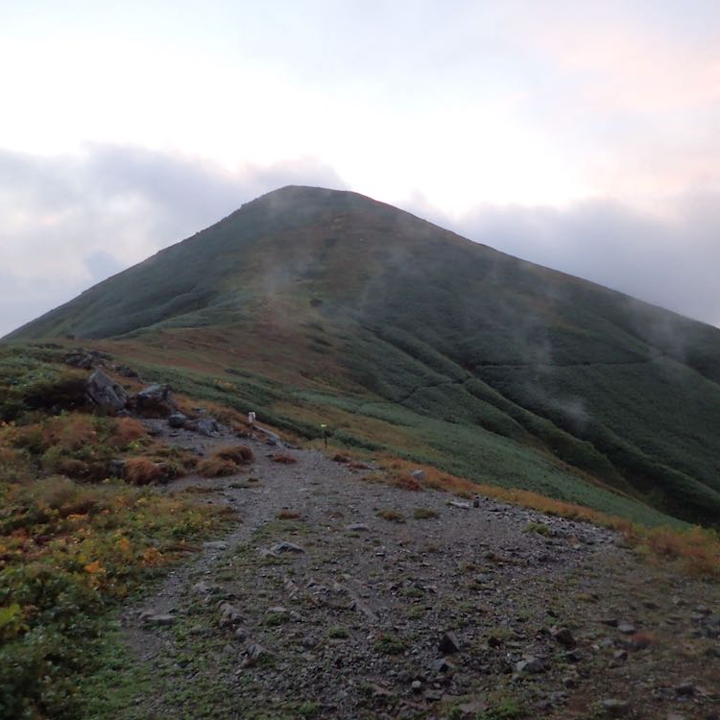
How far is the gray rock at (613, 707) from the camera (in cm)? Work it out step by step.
Opposite edges: (600, 708), (630, 708)
True size ≈ 28.0 cm
Apparent size = 630 - 600 = 30 px
Focal length ≈ 700 px
Depth = focal length · true size / apparent size = 700 · 28.0 / 30 = 653.3 cm
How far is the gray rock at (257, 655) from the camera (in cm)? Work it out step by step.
Opposite edges: (242, 659), (273, 659)
True size ≈ 34.1 cm
Apparent size = 273 - 242 = 31 px
Depth = focal length · true size / apparent size = 700 · 34.1 / 31 = 770.0 cm
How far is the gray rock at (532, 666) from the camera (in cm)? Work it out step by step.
Opposite edges: (515, 664), (547, 666)
True size ≈ 34.8 cm
Apparent size = √((547 - 515)² + (666 - 664)²) = 32 px
Depth = focal length · true size / apparent size = 700 · 34.8 / 32 = 761.2 cm
